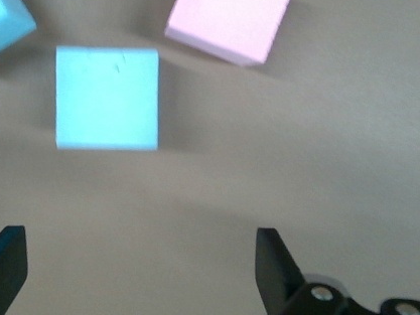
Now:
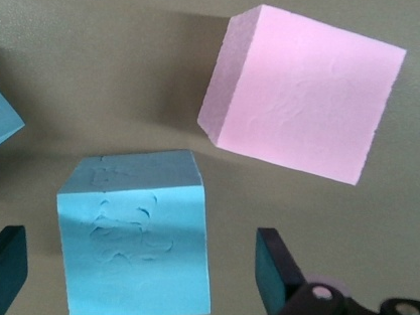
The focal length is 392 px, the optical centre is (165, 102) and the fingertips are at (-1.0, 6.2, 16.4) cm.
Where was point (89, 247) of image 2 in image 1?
[75, 87]
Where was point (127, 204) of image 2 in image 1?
[104, 61]
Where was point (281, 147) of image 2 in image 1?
[213, 30]
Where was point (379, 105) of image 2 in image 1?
[280, 5]
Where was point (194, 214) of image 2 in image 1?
[150, 72]
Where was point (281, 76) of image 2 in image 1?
out of view
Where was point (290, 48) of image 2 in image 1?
out of view
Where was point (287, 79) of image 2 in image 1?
out of view
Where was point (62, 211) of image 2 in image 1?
[60, 62]
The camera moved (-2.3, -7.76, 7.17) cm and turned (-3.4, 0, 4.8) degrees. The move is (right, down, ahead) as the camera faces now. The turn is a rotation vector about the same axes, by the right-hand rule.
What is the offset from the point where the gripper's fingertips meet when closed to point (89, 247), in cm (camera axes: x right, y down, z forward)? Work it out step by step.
Same point in image 1: (75, 87)
Lens distortion: small
With the camera's turn undone = (75, 87) rotated by (3.4, 0, -4.8) degrees = (73, 71)
Disparity in y = 71 − 247 = -176 px
Pixels from centre = 71 − 102 = -31 px
Depth = (focal length × move down − pixels from centre × move ahead) ÷ disparity = (392 × (-7.76) − (-31) × 7.17) ÷ (-176) = (-3041.92 − (-222.27)) ÷ (-176) = -2819.65 ÷ (-176) = 16.0 cm
Right of the camera = (x − centre x) × depth ÷ focal length = (89 − 165) × 16.0 ÷ 392 = -3.1 cm
Down from the camera = (y − centre y) × depth ÷ focal length = (247 − 102) × 16.0 ÷ 392 = 5.9 cm
Offset = (right, down, depth) − fingertips = (-3.1, 5.9, 16.0) − (-1.0, 6.2, 16.4) = (-2.1, -0.3, -0.4) cm
Between the fingers? maybe
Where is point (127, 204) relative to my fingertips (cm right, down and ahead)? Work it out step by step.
Same point in image 1: (104, 61)
Lens distortion: small
With the camera's turn undone = (104, 61) rotated by (3.4, 0, -4.8) degrees = (99, 43)
Disparity in y = 43 − 204 = -161 px
Pixels from centre = 43 − 102 = -59 px
Depth = (focal length × move down − pixels from centre × move ahead) ÷ disparity = (392 × (-7.76) − (-59) × 7.17) ÷ (-161) = (-3041.92 − (-423.03)) ÷ (-161) = -2618.89 ÷ (-161) = 16.3 cm
Right of the camera = (x − centre x) × depth ÷ focal length = (127 − 165) × 16.3 ÷ 392 = -1.6 cm
Down from the camera = (y − centre y) × depth ÷ focal length = (204 − 102) × 16.3 ÷ 392 = 4.2 cm
Offset = (right, down, depth) − fingertips = (-1.6, 4.2, 16.3) − (-1.0, 6.2, 16.4) = (-0.6, -2.0, -0.1) cm
Between the fingers? no
